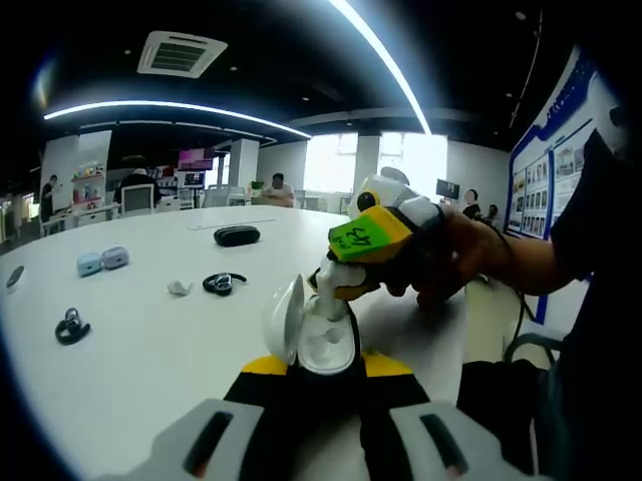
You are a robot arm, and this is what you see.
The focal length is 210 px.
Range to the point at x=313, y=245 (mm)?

around 407 mm

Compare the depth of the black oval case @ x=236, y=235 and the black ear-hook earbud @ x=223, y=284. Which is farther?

the black oval case

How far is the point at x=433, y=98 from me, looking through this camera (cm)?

around 244.1 cm

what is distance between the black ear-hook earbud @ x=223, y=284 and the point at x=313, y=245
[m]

around 0.232 m

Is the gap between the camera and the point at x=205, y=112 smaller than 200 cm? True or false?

false

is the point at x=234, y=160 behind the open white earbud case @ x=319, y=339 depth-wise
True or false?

true

